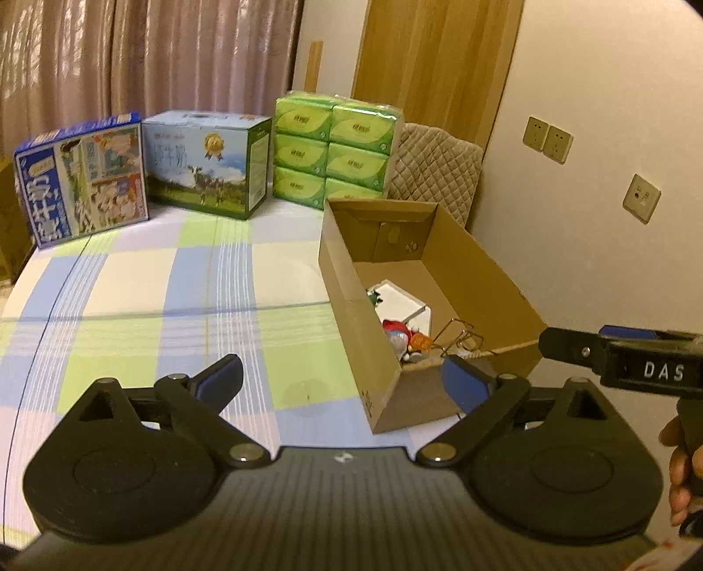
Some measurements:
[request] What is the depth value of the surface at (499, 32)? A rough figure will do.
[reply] approx. 70cm
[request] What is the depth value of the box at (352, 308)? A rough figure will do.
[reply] approx. 39cm
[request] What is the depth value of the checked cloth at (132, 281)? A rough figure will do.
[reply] approx. 47cm
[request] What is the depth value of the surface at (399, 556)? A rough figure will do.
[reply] approx. 3cm
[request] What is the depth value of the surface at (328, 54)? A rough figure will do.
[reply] approx. 87cm
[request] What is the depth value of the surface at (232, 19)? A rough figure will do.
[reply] approx. 106cm
